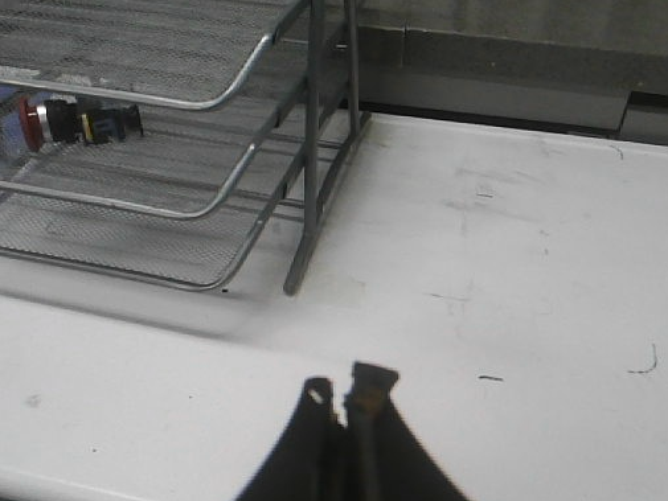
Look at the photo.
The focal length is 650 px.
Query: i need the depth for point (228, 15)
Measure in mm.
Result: 493 mm, roughly.
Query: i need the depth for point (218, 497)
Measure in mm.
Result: 358 mm, roughly.
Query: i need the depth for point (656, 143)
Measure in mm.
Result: 658 mm, roughly.
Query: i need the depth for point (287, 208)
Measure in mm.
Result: 563 mm, roughly.
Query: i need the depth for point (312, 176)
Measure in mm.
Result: 492 mm, roughly.
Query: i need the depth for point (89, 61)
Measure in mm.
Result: 427 mm, roughly.
